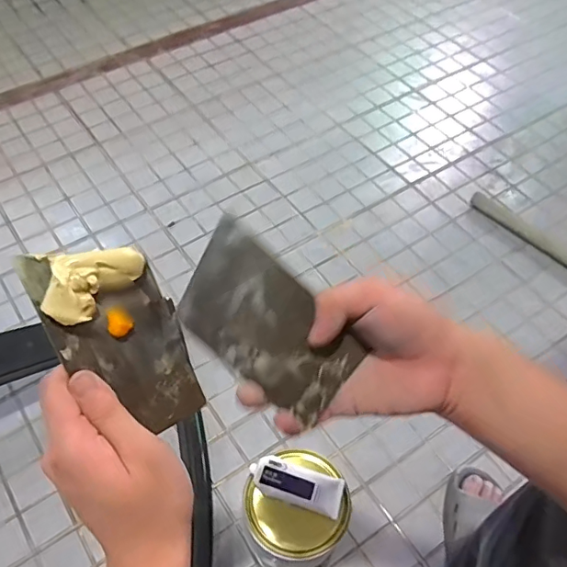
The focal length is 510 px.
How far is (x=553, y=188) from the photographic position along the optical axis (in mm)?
1557

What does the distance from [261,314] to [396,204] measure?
115.1 centimetres

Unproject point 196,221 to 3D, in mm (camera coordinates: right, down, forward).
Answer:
(-231, -162, 1364)

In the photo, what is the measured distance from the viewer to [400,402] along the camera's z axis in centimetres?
33.5

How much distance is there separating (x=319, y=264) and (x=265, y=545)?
2.288 feet

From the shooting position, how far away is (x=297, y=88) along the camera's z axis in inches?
69.28

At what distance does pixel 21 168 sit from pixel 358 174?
956 millimetres

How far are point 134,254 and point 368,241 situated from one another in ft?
3.419

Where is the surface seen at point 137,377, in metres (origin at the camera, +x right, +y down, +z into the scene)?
(-0.095, 0.061, 0.326)

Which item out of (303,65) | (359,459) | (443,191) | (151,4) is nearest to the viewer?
(359,459)

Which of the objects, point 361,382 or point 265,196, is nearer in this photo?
point 361,382

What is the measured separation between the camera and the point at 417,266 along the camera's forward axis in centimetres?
129.1

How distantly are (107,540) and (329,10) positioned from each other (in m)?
2.205

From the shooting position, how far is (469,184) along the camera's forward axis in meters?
1.467

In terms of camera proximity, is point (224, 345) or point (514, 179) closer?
point (224, 345)

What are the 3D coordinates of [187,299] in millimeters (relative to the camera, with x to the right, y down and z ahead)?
(-58, 10, 311)

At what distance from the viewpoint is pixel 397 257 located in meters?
1.299

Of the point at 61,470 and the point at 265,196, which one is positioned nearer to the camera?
the point at 61,470

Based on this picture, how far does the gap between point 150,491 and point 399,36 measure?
208.6cm

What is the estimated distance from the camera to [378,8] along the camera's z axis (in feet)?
7.055

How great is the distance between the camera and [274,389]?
0.330m

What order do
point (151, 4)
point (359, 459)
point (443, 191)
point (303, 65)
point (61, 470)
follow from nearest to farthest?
point (61, 470), point (359, 459), point (443, 191), point (303, 65), point (151, 4)

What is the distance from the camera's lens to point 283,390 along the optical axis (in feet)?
1.087
